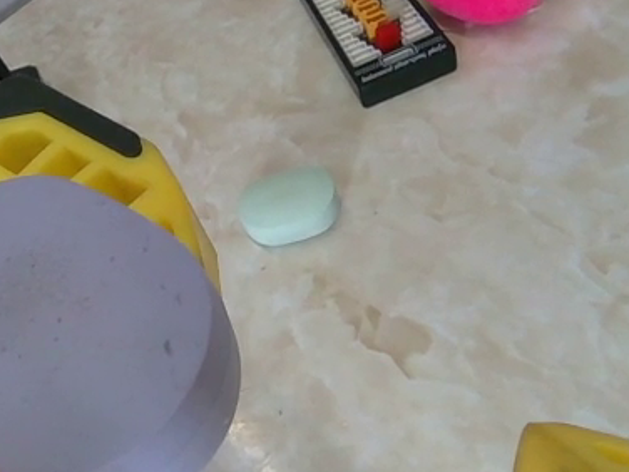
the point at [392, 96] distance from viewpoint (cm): 44
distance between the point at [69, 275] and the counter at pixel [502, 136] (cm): 36
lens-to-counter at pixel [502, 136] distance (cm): 41
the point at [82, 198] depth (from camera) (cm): 10
